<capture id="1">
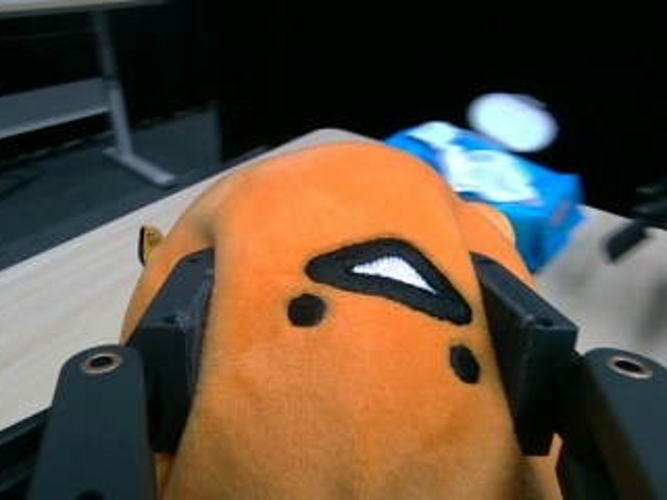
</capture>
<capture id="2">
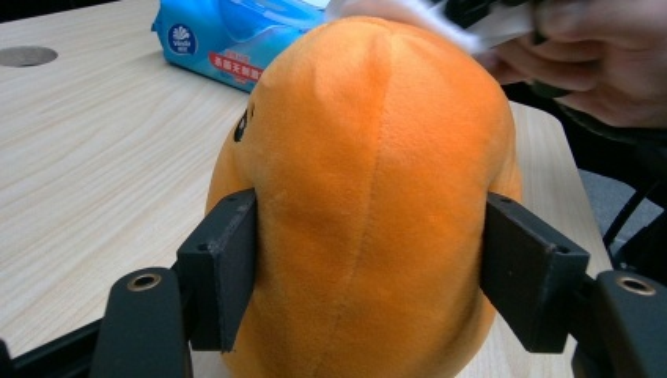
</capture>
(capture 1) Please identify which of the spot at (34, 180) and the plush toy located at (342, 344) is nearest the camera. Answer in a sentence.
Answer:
Between the spot at (34, 180) and the plush toy located at (342, 344), the one that comes first in depth is the plush toy located at (342, 344).
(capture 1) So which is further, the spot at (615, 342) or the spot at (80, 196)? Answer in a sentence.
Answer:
Depth comparison of the spot at (615, 342) and the spot at (80, 196): the farther is the spot at (80, 196).
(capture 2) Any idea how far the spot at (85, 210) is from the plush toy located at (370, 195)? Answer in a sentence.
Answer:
The distance separating the spot at (85, 210) and the plush toy located at (370, 195) is roughly 195 mm.
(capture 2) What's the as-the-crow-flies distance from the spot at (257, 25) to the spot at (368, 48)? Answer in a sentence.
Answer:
The spot at (368, 48) lies at a distance from the spot at (257, 25) of about 249 mm.
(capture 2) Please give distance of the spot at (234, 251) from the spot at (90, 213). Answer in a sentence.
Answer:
The straight-line distance between the spot at (234, 251) and the spot at (90, 213) is 170 mm.
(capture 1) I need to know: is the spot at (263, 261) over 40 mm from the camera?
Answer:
yes
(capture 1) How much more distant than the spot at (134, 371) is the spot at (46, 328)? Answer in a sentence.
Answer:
How much farther the spot at (46, 328) is than the spot at (134, 371) from the camera: 274 mm.
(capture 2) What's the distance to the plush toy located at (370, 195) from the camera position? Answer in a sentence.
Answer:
Along the camera's viewing axis, the plush toy located at (370, 195) is 72 mm out.
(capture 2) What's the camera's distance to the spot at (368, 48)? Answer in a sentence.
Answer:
The distance between the camera and the spot at (368, 48) comes out to 78 mm.
